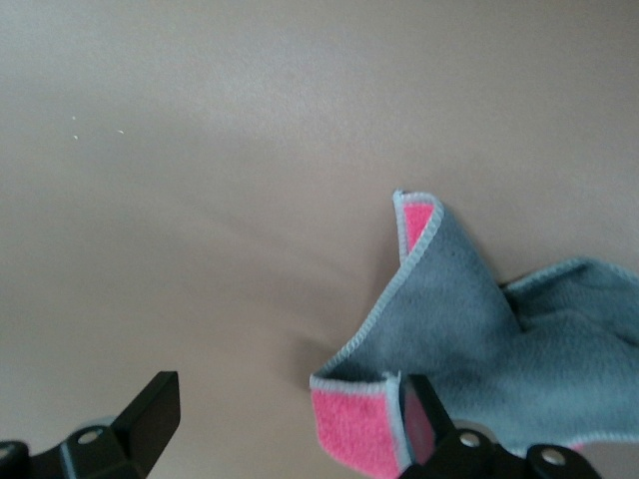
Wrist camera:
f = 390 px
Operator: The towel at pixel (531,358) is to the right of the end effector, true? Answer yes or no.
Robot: Yes.
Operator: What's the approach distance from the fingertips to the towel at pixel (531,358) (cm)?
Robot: 0.6 cm.
